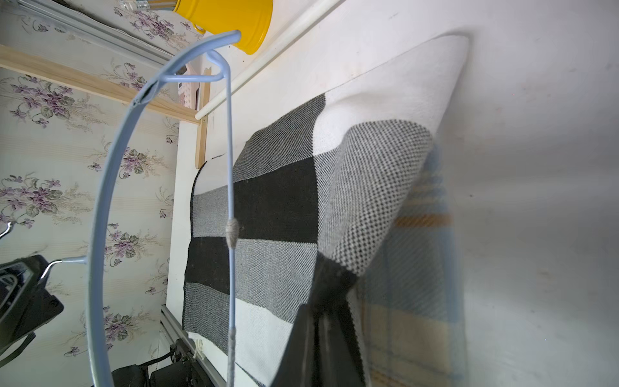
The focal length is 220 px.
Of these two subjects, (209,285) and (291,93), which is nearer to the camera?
(291,93)

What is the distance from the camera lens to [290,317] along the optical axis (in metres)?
0.20

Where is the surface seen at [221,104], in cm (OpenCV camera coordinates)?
(-19.1, -17.4, 45.6)

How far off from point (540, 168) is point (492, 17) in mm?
91

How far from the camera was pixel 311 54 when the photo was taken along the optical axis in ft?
0.84

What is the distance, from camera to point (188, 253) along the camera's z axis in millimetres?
410

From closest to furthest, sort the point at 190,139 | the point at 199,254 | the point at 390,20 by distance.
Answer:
1. the point at 390,20
2. the point at 199,254
3. the point at 190,139

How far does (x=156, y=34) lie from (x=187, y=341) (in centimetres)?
78.1

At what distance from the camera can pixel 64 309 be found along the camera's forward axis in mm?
542

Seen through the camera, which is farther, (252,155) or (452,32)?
(252,155)

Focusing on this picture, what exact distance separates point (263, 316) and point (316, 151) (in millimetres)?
175

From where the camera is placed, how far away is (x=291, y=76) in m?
0.28

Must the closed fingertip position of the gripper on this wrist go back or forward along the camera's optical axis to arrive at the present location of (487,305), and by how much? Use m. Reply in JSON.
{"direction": "forward", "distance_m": 0.027}

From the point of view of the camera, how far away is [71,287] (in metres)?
0.55

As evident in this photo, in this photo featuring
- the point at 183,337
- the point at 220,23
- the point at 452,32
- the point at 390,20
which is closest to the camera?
the point at 452,32

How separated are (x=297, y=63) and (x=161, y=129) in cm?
64.3

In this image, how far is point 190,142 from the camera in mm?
590

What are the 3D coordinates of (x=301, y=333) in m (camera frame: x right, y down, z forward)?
(-0.003, 0.046, 0.076)

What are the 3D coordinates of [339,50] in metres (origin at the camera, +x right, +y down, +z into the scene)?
(0.029, -0.137, 0.224)

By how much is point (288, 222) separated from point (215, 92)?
16.06 inches

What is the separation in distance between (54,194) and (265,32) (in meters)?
0.65

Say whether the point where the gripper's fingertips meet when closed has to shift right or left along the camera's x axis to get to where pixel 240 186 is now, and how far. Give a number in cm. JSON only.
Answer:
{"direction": "left", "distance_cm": 9.7}

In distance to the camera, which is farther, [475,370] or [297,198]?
[297,198]

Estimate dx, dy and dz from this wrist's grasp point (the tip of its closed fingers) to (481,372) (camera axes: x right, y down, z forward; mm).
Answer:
(94, 43, 26)

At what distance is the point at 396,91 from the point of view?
0.486ft

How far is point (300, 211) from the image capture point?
0.20m

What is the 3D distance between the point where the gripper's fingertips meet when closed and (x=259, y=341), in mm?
185
